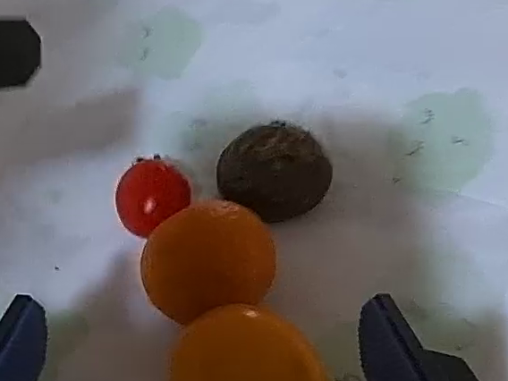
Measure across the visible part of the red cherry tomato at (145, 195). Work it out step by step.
Physical size ≈ 2.5 cm
Opposite edges: (119, 215), (178, 171)
Apparent size = √((178 - 119)² + (215 - 171)²) = 74 px
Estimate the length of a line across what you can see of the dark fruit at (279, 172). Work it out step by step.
Physical size ≈ 3.8 cm
Opposite edges: (229, 144), (323, 197)
Apparent size = √((323 - 229)² + (197 - 144)²) = 108 px
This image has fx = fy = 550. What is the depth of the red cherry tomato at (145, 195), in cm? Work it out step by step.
Depth = focal length × physical size / apparent size = 550 × 2.5 / 74 = 18.6 cm
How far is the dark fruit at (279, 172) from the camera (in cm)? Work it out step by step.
Depth = focal length × physical size / apparent size = 550 × 3.8 / 108 = 19.4 cm
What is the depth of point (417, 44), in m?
0.26
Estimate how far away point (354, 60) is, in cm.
25.7
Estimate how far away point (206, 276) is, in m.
0.15
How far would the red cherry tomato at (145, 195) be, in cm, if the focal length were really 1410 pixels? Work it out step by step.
Depth = focal length × physical size / apparent size = 1410 × 2.5 / 74 = 47.6 cm
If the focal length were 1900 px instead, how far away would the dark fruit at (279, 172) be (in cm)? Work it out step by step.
Depth = focal length × physical size / apparent size = 1900 × 3.8 / 108 = 66.9 cm
